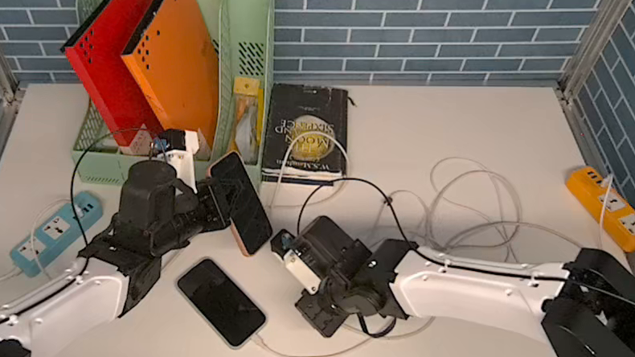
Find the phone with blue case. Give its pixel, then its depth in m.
(234, 315), 0.911 m
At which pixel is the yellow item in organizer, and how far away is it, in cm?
(248, 96), 118.8 cm
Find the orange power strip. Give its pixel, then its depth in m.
(590, 187), 1.044 m
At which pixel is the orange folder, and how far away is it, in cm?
(165, 51), 88.6 cm
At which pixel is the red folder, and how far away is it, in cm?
(95, 52), 88.7 cm
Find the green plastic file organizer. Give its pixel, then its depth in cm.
(96, 148), 111.4 cm
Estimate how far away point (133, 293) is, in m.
0.653
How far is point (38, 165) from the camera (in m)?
1.104
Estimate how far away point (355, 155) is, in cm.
111.7
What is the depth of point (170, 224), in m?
0.737
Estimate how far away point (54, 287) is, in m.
0.560
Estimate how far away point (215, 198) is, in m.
0.770
